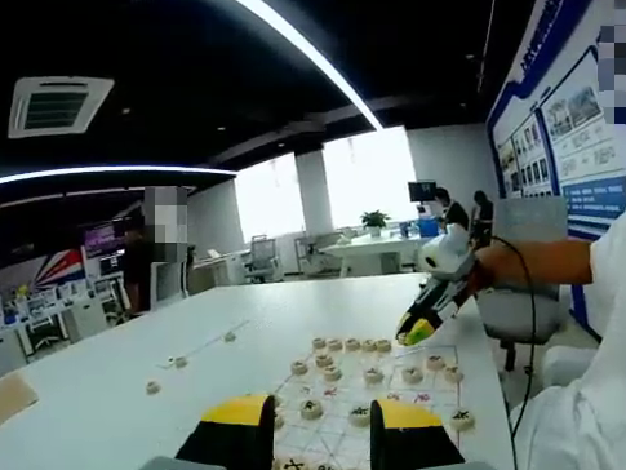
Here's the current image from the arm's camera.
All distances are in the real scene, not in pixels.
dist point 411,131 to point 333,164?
1.59 meters
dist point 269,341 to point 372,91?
3.96 meters
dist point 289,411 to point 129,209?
6.60 meters
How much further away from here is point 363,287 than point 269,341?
0.32 meters
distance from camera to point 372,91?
3.57 meters
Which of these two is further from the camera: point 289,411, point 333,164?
Point 333,164
